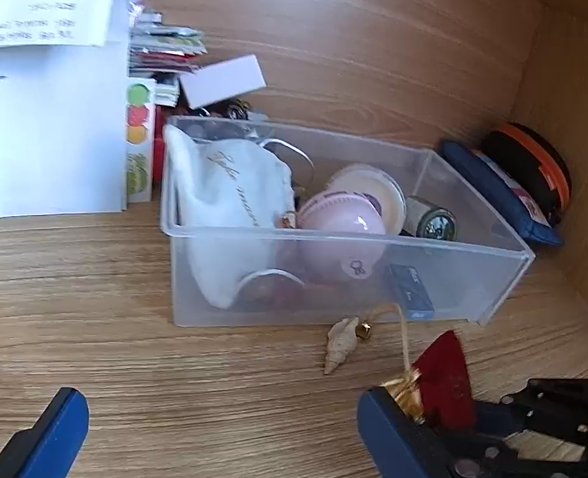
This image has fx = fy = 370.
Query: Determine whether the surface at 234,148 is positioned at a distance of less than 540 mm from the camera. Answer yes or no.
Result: yes
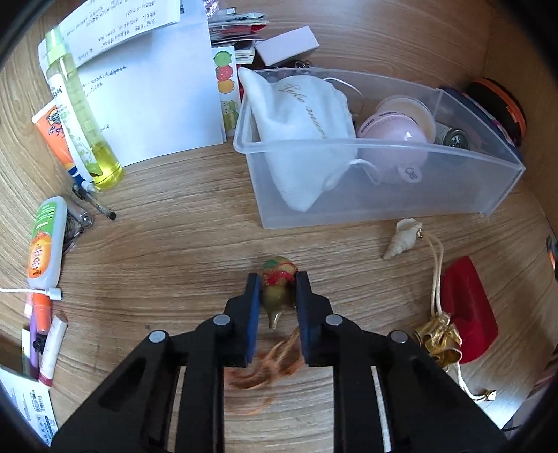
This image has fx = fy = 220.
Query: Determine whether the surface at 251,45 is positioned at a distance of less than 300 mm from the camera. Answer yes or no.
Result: yes
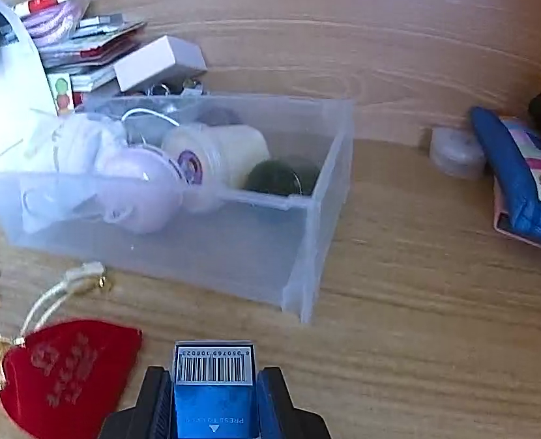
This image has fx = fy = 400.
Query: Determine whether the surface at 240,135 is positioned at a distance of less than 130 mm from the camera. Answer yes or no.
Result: no
